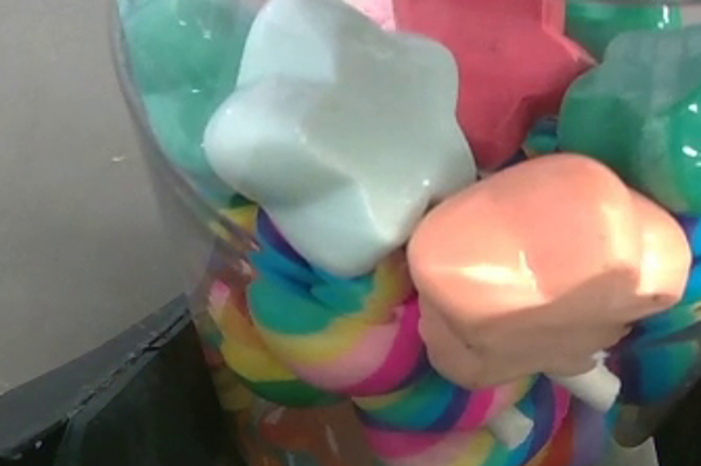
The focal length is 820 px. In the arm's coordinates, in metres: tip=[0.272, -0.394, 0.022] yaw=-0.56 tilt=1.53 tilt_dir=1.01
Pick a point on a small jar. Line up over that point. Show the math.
Small jar: at (494, 101)
Where the gripper would land: (431, 333)
Error right in the picture ≈ 0.001 m
Error up in the picture ≈ -0.029 m (as if seen from straight overhead; perspective puts the point's pixel above the landing spot)
Picture right, in the arm's axes = (cos(yaw), sin(yaw)) = (cos(-0.56), sin(-0.56)) = (0.847, -0.531)
Picture up, in the arm's axes = (-sin(yaw), cos(yaw)) = (0.531, 0.847)
Move = error right × picture right + error up × picture up = 0.001 × (0.847, -0.531) + (-0.029) × (0.531, 0.847) = (-0.015, -0.025) m
Target = tip + move = (0.272, -0.394) + (-0.015, -0.025) = (0.257, -0.419) m
Length of the move = √((-0.015)² + (-0.025)²) = 0.029 m
Already lined up (within 0.02 m)? 0.029 ≥ 0.02, so no
